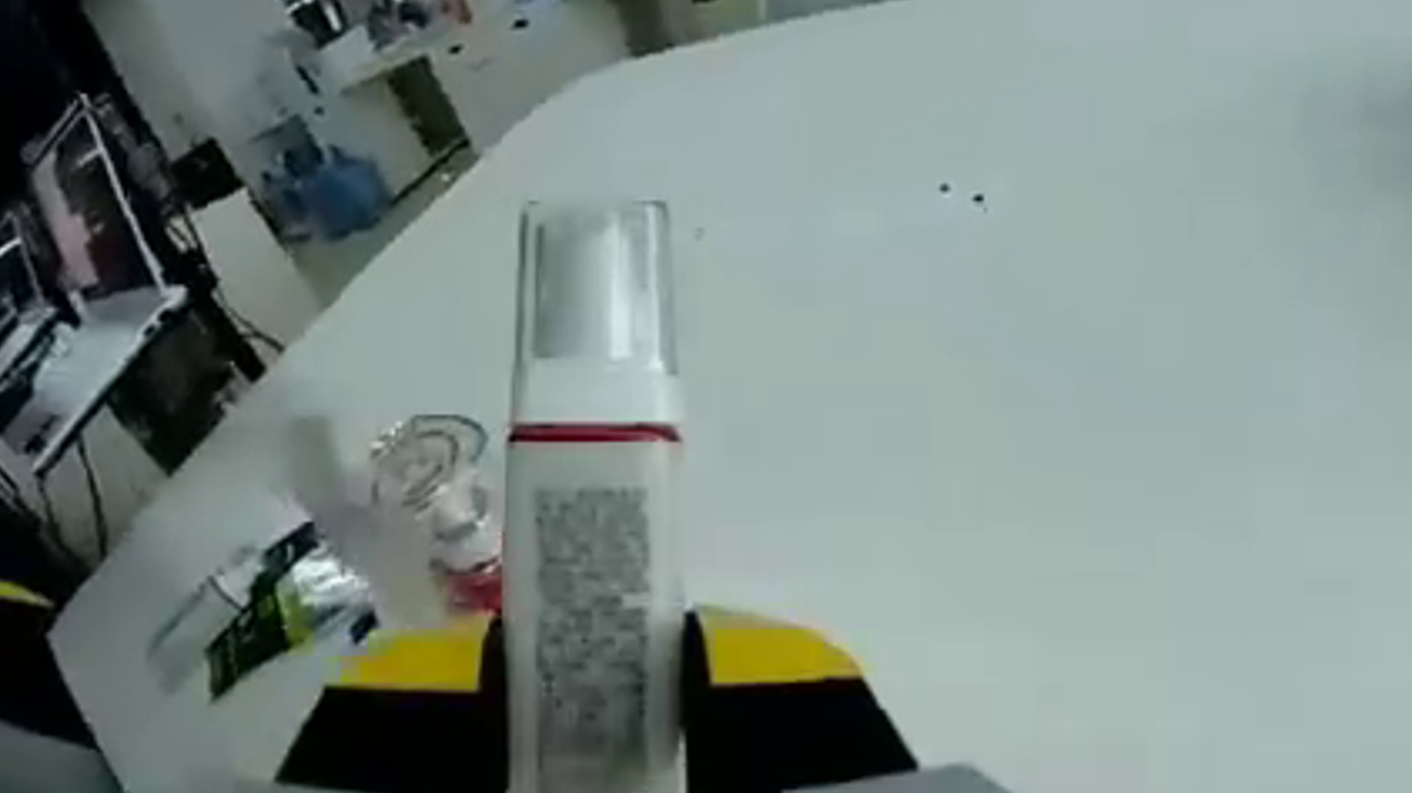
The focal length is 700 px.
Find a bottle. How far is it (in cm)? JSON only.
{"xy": [597, 399], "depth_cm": 10.7}
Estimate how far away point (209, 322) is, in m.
0.84
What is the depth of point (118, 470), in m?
1.57
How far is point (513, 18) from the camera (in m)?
2.66
